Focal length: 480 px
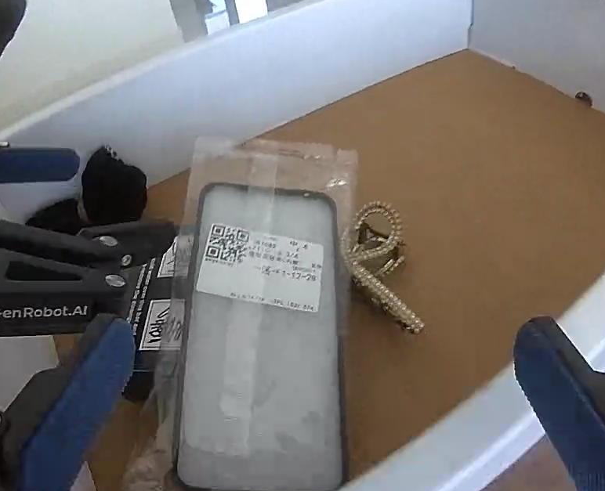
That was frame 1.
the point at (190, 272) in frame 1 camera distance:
215 mm.
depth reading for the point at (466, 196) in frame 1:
276 mm.
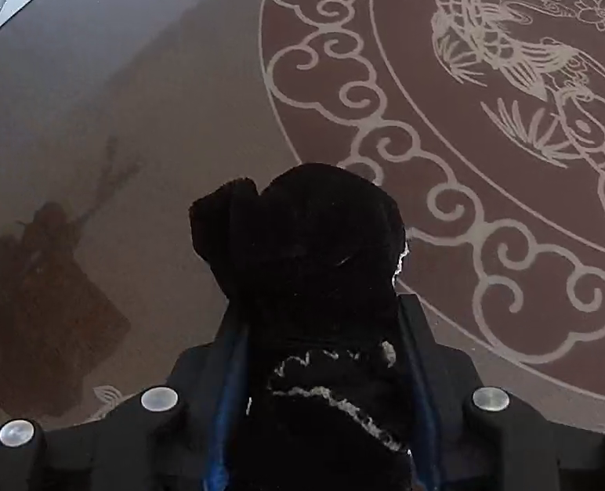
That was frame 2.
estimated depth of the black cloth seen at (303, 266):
108 mm.
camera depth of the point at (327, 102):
185 mm.
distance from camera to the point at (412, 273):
155 mm.
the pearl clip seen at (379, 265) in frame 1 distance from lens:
249 mm.
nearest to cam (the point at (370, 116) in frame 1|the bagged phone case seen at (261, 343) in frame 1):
The bagged phone case seen at (261, 343) in frame 1.
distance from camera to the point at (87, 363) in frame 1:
86 mm.
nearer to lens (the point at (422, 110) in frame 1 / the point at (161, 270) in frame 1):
The point at (161, 270) in frame 1.
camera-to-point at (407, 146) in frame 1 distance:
319 mm.
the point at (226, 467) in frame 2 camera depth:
79 mm.
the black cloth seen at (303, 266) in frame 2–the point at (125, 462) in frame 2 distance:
58 mm.
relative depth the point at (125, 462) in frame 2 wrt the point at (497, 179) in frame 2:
-95 mm.
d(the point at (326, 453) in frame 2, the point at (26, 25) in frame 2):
291 mm.
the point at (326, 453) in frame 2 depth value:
86 mm.
